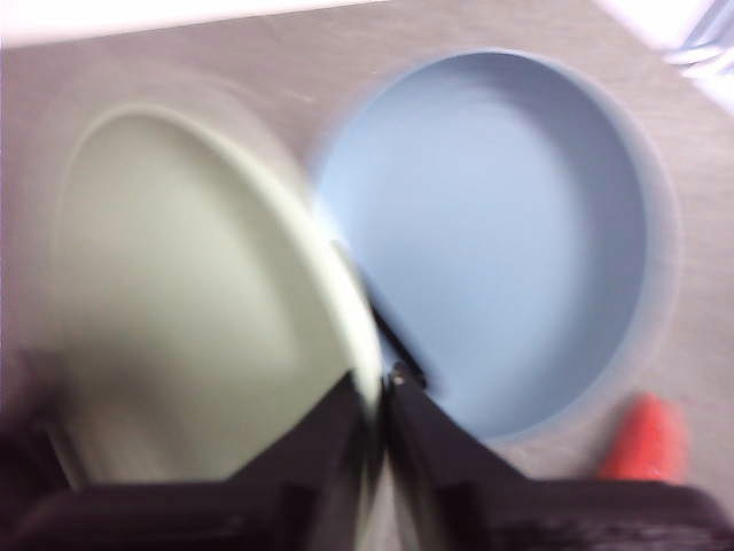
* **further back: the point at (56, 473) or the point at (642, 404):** the point at (642, 404)
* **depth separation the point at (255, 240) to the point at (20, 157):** 22.5cm
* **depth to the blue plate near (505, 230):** 26.8cm
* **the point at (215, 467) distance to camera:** 16.2cm
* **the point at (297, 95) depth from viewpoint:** 49.2cm
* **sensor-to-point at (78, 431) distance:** 20.0cm
